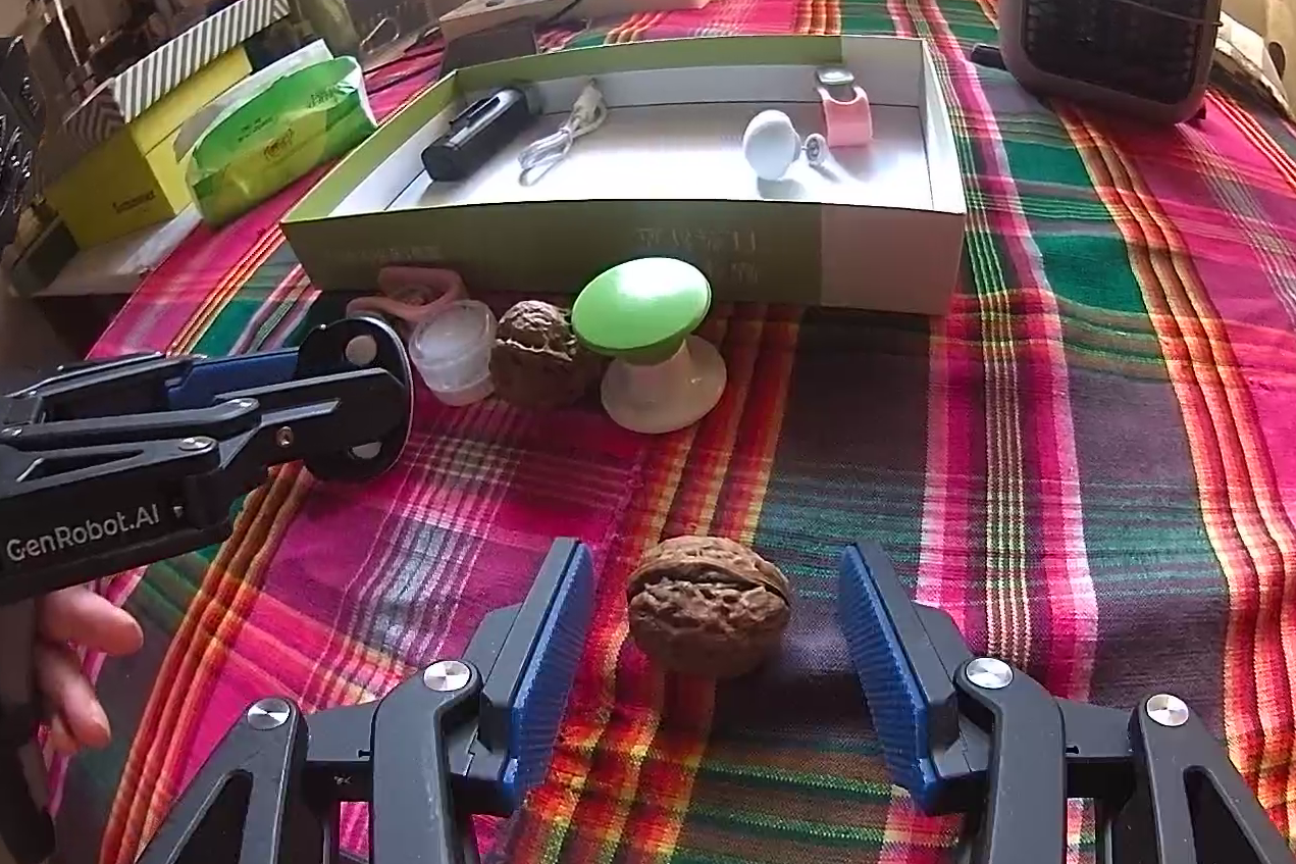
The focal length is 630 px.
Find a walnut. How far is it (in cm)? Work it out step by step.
Position in the image: (706, 602)
Edge pixels: (628, 603), (789, 611)
Apparent size = √((789 − 628)² + (611 − 603)²) = 161 px
True size ≈ 2.9 cm
Depth = focal length × true size ÷ apparent size = 630 × 2.9 ÷ 161 = 11.3 cm
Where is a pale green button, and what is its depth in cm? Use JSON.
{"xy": [638, 307], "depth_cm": 14.4}
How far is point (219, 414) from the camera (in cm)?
10.1
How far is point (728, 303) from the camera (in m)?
0.183
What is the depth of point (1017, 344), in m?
0.160
